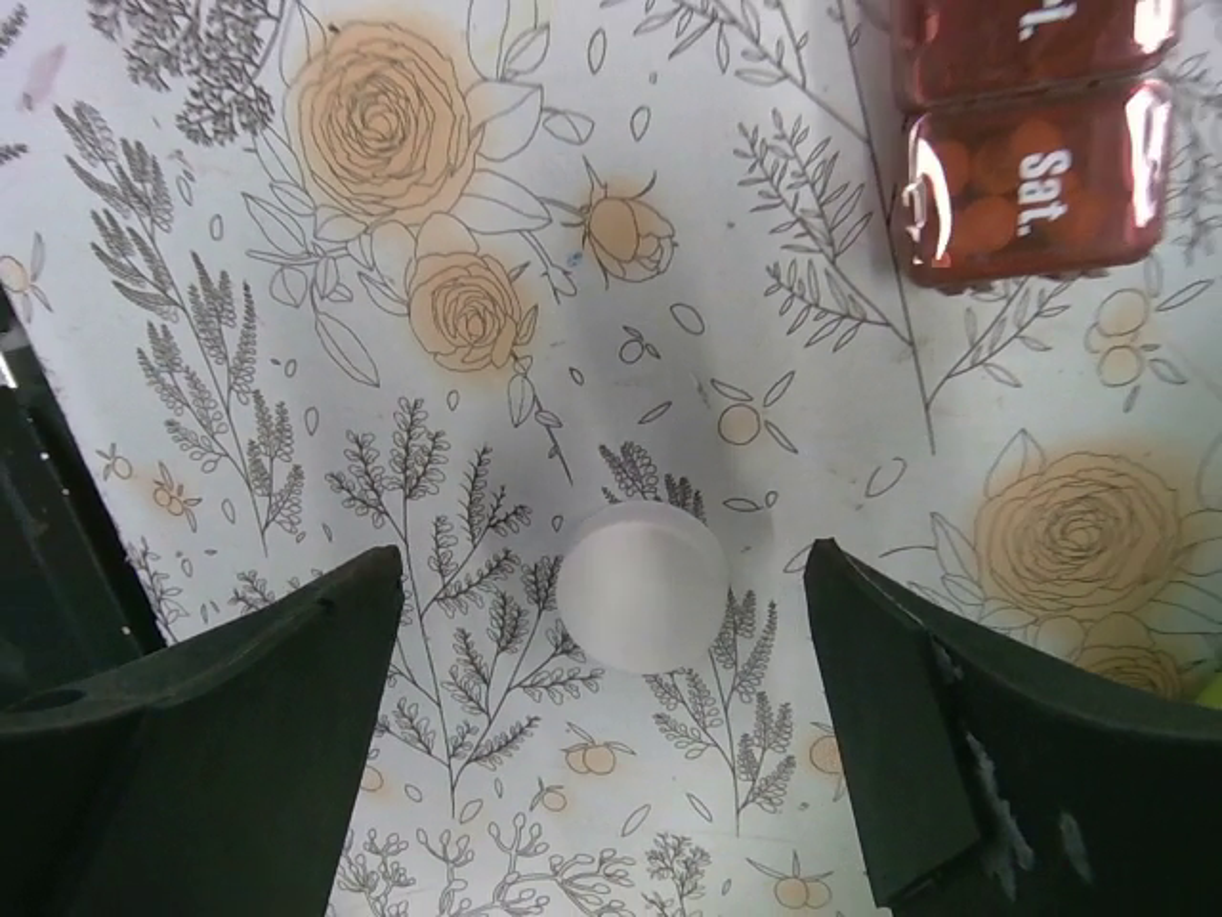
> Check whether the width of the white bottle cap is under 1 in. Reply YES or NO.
NO
